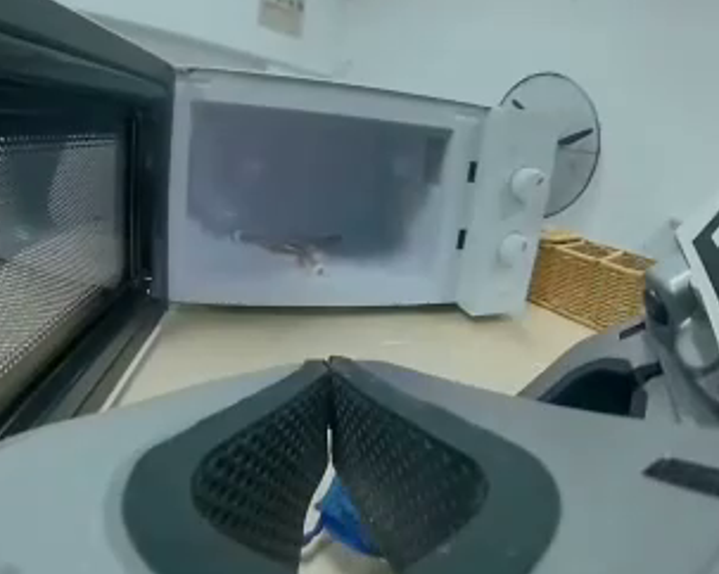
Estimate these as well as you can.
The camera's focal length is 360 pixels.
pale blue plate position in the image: Not visible
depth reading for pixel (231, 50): 71.4 inches
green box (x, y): Green box not visible
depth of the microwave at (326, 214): 21.8 inches
